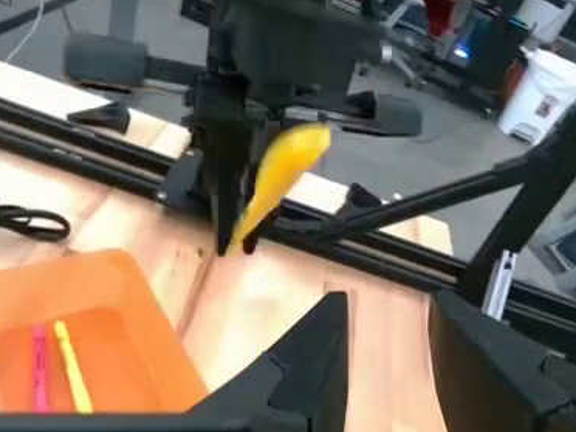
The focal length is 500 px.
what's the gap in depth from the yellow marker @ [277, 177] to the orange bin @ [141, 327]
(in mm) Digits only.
209
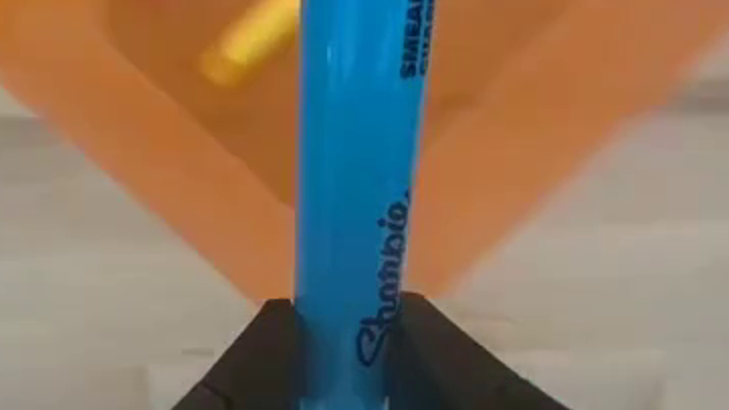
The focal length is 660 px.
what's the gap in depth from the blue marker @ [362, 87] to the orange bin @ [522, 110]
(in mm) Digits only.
136
